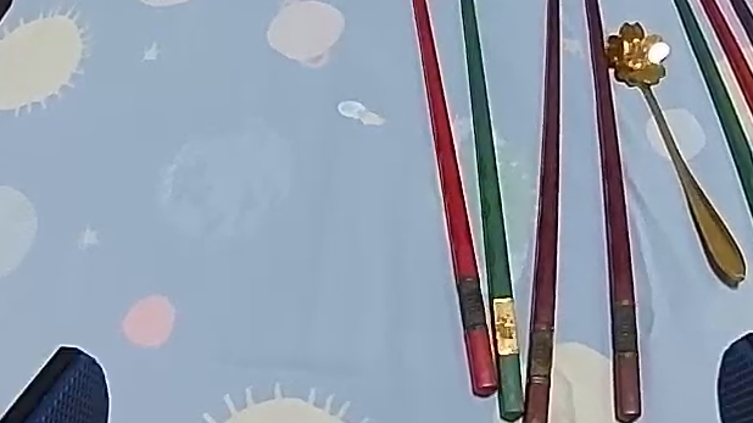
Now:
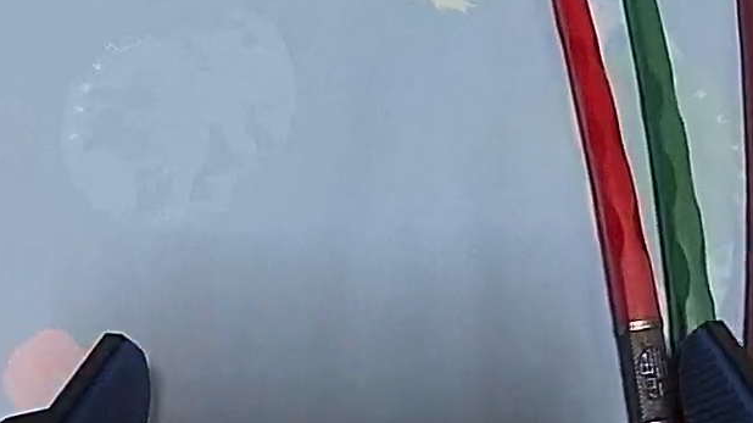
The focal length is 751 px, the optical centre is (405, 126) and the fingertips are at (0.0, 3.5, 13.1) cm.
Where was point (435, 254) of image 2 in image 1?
[365, 250]
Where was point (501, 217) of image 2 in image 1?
[401, 230]
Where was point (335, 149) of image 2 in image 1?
[311, 199]
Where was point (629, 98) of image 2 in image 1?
[470, 168]
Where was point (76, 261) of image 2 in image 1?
[168, 260]
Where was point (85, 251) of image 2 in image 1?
[174, 254]
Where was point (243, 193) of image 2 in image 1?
[261, 221]
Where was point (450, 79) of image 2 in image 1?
[372, 162]
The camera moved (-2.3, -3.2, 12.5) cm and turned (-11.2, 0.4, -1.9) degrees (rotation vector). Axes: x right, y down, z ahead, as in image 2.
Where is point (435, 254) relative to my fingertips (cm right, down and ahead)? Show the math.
Same point in image 1: (365, 250)
Lens distortion: small
With the camera's turn undone = (365, 250) rotated by (11.2, -0.4, 1.9) degrees = (359, 101)
Disparity in y = 101 - 254 = -153 px
Pixels from centre = 101 - 126 = -25 px
Depth = (focal length * move down - pixels from centre * move ahead) / disparity = (751 * (-3.2) - (-25) * 12.5) / (-153) = (-2403.2 - (-312.5)) / (-153) = -2090.7 / (-153) = 13.7 cm
Right of the camera = (x - centre x) * depth / focal length = (435 - 405) * 13.7 / 751 = 0.5 cm
Down from the camera = (y - centre y) * depth / focal length = (254 - 126) * 13.7 / 751 = 2.3 cm
Offset = (right, down, depth) - fingertips = (0.5, 2.3, 13.7) - (0.0, 3.5, 13.1) = (0.5, -1.2, 0.6) cm
Would the fingertips close on that exact spot? maybe
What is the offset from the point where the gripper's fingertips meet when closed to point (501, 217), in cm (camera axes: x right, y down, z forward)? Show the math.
Same point in image 1: (401, 230)
Lens distortion: small
With the camera's turn undone = (401, 230) rotated by (11.2, -0.4, 1.9) degrees = (395, 82)
Disparity in y = 82 - 217 = -135 px
Pixels from centre = 82 - 126 = -44 px
Depth = (focal length * move down - pixels from centre * move ahead) / disparity = (751 * (-3.2) - (-44) * 12.5) / (-135) = (-2403.2 - (-550)) / (-135) = -1853.2 / (-135) = 13.7 cm
Right of the camera = (x - centre x) * depth / focal length = (501 - 405) * 13.7 / 751 = 1.8 cm
Down from the camera = (y - centre y) * depth / focal length = (217 - 126) * 13.7 / 751 = 1.7 cm
Offset = (right, down, depth) - fingertips = (1.8, 1.7, 13.7) - (0.0, 3.5, 13.1) = (1.8, -1.8, 0.6) cm
Would the fingertips close on that exact spot? maybe
